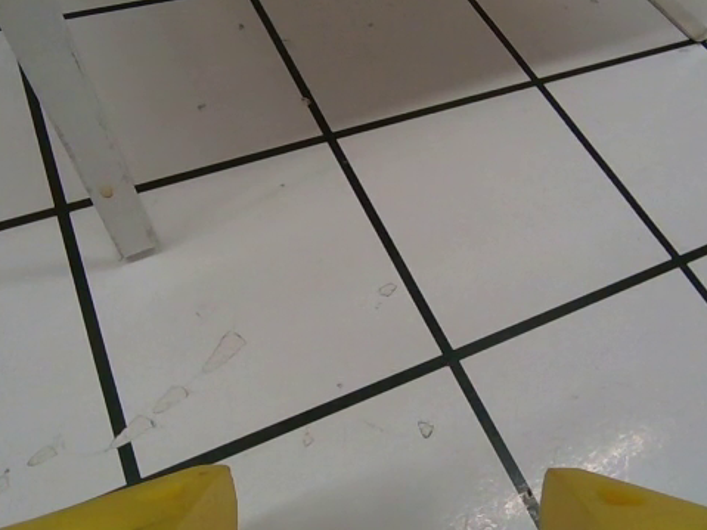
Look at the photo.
Looking at point (464,33) and point (356,344), the camera sits closer to point (356,344).
Measured from the camera, the closer of point (397,287) and point (140,109) is point (397,287).
Looking at point (167,508) and point (76,319), the camera sits closer to point (167,508).
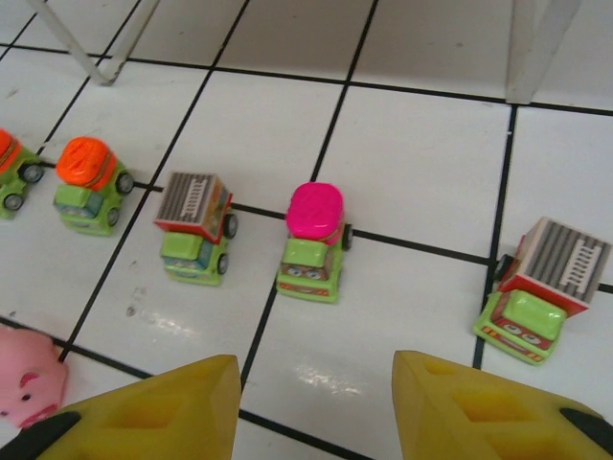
Looking at point (153,187) and point (538,64), the camera sits closer to point (538,64).
Measured from the camera, the closer of point (452,30) and point (401,380) is point (401,380).
Looking at point (424,370) and point (607,268), the camera sits closer to point (424,370).
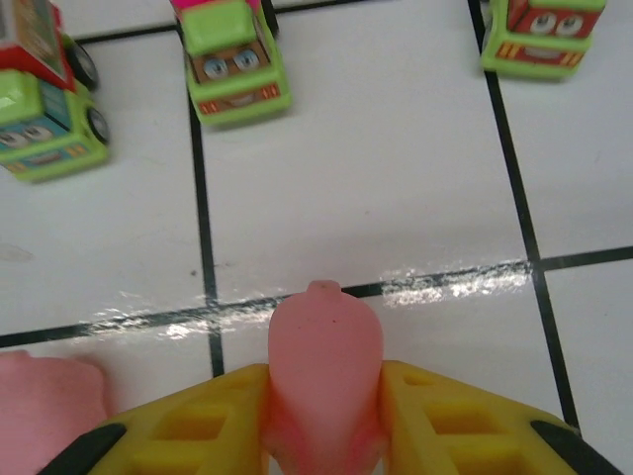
Looking at point (475,119) and point (276,382), the camera sits closer to point (276,382).
Measured from the camera, the closer of point (96,439) and point (236,232) is point (96,439).
